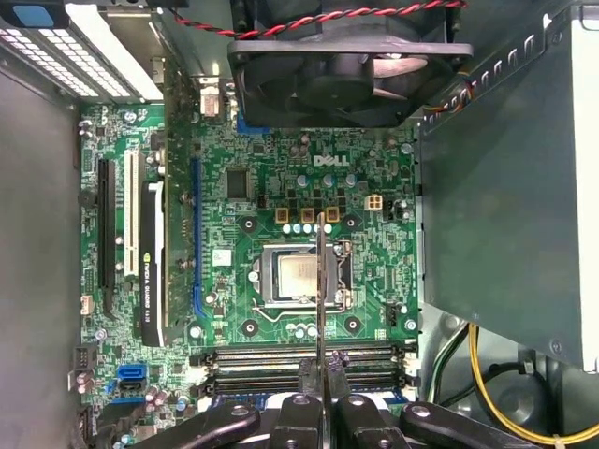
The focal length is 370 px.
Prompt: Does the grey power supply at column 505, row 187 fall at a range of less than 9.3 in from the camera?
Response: yes

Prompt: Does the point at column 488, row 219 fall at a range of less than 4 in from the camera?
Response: no

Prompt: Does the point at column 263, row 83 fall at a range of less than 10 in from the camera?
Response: yes

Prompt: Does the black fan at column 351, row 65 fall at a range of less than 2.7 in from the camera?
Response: no

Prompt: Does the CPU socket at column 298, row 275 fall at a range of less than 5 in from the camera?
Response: no

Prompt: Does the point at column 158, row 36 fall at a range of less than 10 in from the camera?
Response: yes

